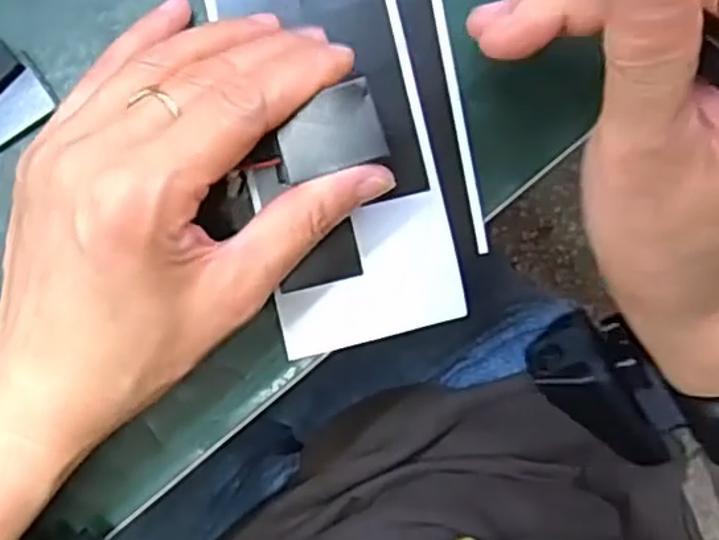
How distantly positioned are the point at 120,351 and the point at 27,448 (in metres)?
0.040

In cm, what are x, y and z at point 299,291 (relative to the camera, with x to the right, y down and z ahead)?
(-2.2, 0.7, 28.0)

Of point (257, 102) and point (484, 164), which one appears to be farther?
point (484, 164)

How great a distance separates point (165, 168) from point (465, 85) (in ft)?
0.403

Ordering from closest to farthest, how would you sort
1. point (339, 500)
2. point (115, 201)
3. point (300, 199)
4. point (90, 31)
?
point (115, 201) < point (300, 199) < point (90, 31) < point (339, 500)

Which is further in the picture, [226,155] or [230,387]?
[230,387]

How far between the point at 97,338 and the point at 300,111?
88mm

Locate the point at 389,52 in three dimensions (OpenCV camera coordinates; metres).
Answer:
(0.011, -0.078, 0.276)

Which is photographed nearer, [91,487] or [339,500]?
[91,487]

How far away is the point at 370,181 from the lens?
0.237 m

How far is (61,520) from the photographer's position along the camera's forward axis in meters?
0.277

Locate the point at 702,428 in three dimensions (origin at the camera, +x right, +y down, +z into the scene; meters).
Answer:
(0.116, 0.053, 0.284)

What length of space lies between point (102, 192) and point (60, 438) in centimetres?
7.6

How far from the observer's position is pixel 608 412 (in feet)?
1.004

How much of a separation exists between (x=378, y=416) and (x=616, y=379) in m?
0.150

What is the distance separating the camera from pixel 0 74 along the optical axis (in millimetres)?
260

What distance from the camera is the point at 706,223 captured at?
8.73 inches

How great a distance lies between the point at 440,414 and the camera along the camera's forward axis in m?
0.411

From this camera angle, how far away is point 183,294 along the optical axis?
0.735 feet

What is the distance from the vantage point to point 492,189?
0.288 meters

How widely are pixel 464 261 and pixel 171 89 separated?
122 millimetres

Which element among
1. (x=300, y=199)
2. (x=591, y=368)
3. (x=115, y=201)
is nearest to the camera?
(x=115, y=201)

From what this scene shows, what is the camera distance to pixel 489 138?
0.930 ft
